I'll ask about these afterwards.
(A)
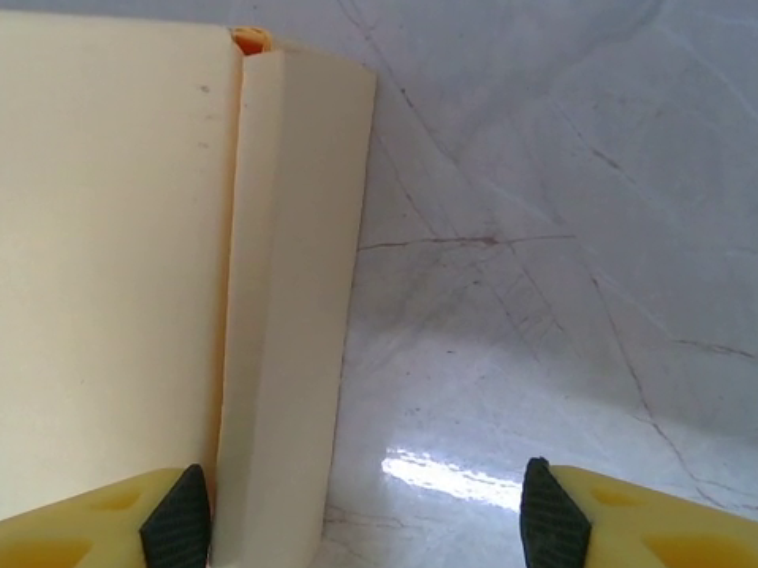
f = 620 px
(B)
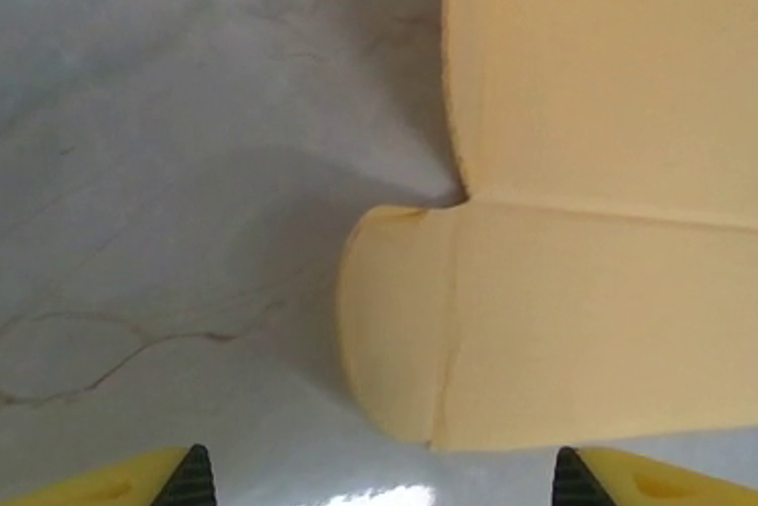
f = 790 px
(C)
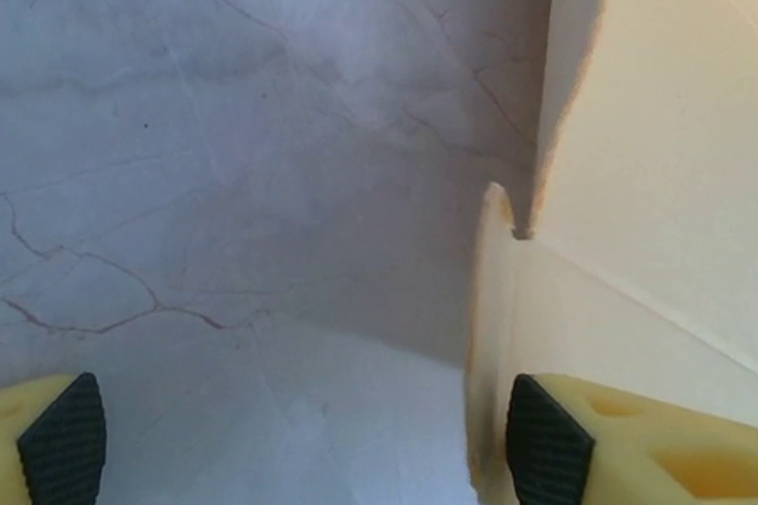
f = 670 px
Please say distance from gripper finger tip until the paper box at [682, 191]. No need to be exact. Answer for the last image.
The Euclidean distance from the gripper fingertips to the paper box at [682, 191] is 5 inches.

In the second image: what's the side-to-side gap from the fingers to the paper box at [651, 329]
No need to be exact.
Relative to the jaws, the side-to-side position of the paper box at [651, 329] is 2 inches to the right.

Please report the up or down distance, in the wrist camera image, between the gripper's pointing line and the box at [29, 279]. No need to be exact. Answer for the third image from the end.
On the wrist cam picture, the box at [29, 279] is away from where the fingers aim, vertically, by 1 inch up.

